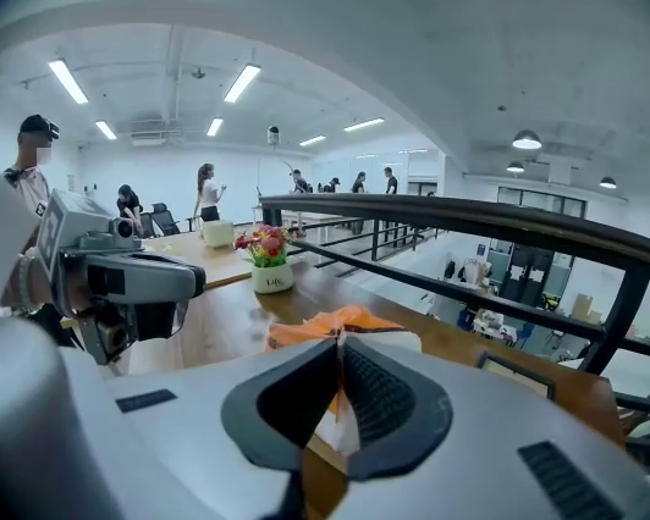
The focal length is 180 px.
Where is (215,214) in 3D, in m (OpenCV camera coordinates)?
(-1.759, -0.713, 2.721)

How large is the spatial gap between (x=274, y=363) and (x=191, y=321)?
446mm

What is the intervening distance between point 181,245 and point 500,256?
8.211 m

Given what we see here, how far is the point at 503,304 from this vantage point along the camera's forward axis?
312 millimetres

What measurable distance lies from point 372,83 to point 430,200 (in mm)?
2075

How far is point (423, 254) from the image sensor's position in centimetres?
301.0

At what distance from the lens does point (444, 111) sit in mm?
2305

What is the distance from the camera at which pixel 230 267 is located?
683 mm

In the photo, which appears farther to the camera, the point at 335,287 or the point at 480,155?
the point at 480,155

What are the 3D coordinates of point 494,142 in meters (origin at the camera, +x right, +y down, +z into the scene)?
(4.315, -3.040, 3.105)

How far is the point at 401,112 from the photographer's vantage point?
6.561 ft

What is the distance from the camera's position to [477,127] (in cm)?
285.7

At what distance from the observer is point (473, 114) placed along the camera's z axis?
2.478 meters

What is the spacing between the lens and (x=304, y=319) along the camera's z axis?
0.422 m

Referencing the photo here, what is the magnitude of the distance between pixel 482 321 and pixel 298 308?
205.76 inches

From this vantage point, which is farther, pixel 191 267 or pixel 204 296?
pixel 204 296

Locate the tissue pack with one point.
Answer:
(314,327)

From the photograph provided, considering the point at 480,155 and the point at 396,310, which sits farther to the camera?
the point at 480,155
